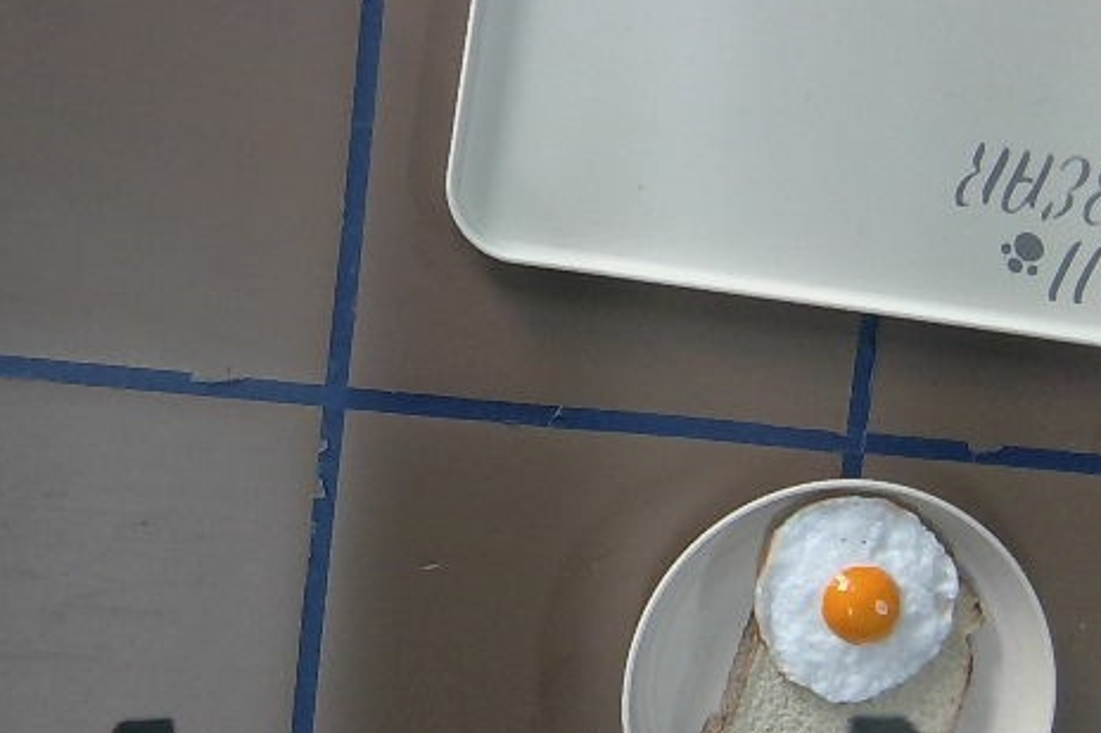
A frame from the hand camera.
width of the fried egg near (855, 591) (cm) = 9.0
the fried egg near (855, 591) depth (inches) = 18.8
